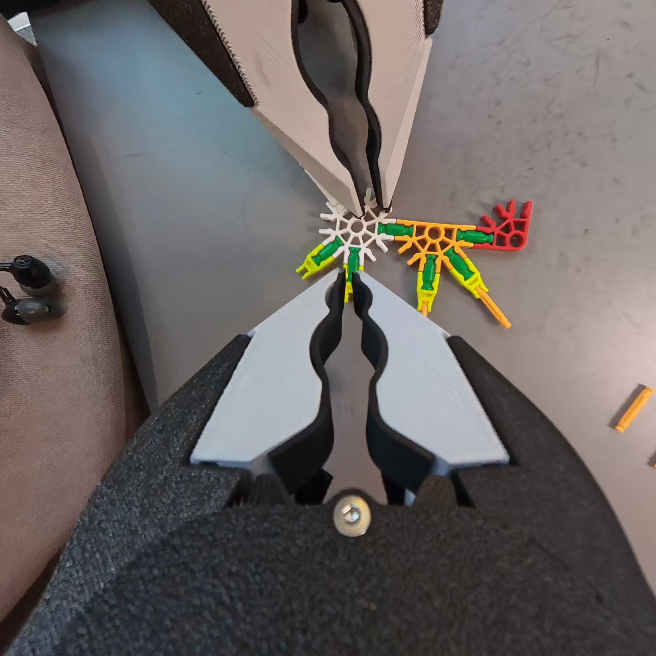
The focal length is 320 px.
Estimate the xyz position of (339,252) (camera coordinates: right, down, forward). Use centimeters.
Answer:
(0.7, -3.9, 16.0)

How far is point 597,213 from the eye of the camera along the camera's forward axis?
14.1cm

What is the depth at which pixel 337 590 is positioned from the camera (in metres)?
0.047

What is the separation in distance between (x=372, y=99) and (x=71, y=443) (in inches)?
7.61

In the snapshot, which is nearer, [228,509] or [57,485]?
[228,509]

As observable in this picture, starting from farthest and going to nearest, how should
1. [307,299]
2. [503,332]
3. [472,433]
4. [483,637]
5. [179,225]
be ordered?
1. [179,225]
2. [503,332]
3. [307,299]
4. [472,433]
5. [483,637]

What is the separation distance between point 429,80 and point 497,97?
3.3 centimetres

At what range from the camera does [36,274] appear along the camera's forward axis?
0.147 m

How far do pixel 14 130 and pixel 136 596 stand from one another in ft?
0.652

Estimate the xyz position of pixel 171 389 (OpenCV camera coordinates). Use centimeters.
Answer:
(-8.7, 3.3, 19.2)

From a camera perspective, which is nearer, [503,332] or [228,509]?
[228,509]

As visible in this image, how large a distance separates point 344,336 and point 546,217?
0.115m

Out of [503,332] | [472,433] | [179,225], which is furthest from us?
[179,225]

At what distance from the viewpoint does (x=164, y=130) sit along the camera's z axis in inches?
6.74

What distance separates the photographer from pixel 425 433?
6.9 centimetres

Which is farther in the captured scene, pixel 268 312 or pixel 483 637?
pixel 268 312

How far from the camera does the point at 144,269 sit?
0.606 ft

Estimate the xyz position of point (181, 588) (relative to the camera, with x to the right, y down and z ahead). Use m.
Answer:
(-0.020, 0.035, 0.048)

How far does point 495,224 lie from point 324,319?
0.339ft

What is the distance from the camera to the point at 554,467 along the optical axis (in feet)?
0.202

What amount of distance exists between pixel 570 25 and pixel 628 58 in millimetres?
30

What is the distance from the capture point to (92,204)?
184 millimetres

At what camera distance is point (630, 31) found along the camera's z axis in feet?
0.417
